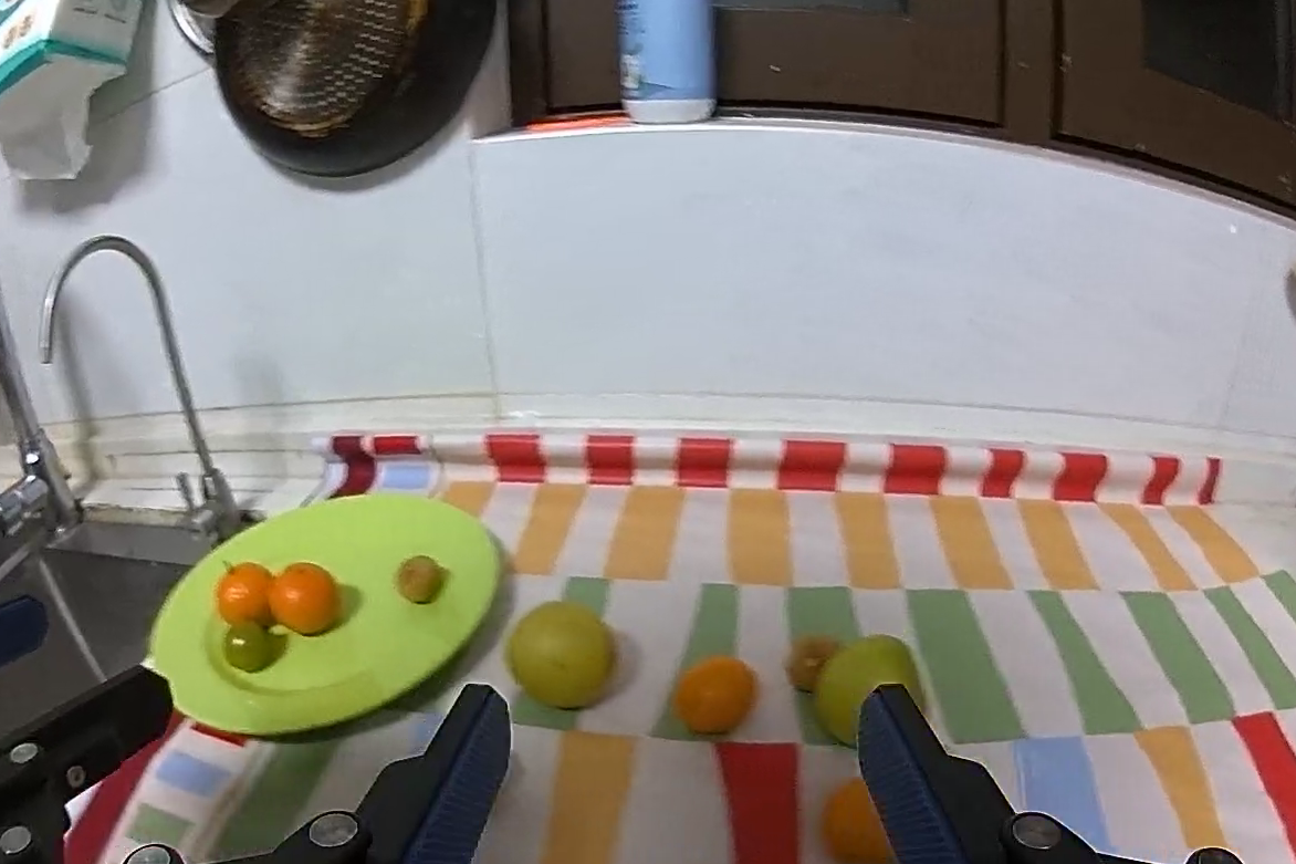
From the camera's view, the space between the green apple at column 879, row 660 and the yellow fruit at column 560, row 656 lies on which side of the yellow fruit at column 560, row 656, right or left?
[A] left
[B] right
[B]
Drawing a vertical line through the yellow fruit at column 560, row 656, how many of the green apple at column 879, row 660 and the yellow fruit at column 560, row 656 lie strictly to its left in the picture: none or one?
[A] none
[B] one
[A]
